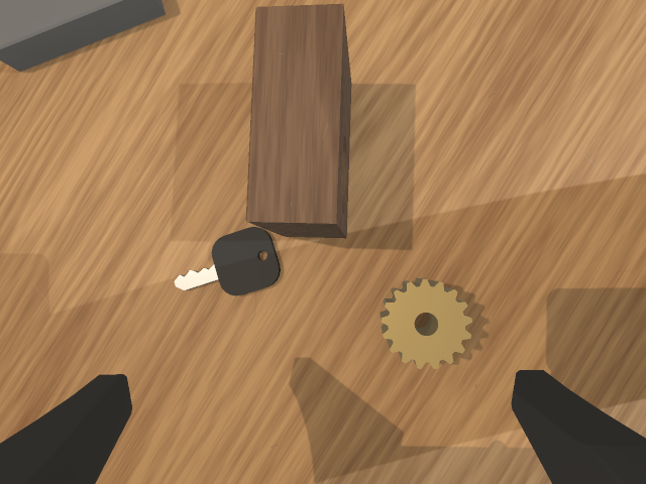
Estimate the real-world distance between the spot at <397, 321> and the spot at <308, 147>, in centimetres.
6.5cm.
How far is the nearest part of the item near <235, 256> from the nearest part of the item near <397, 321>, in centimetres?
4.2cm.
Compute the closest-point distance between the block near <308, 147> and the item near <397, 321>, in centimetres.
2.6cm.
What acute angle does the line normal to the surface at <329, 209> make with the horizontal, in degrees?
90°.
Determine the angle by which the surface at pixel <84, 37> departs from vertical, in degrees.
0°.
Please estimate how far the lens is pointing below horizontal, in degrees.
83°.
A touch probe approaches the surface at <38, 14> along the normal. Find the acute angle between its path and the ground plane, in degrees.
90°.
